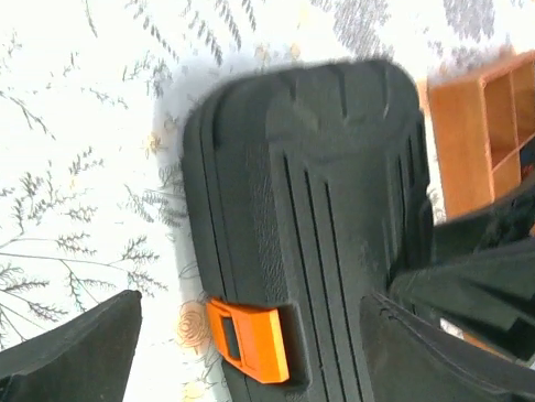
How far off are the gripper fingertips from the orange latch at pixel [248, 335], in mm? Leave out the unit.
59

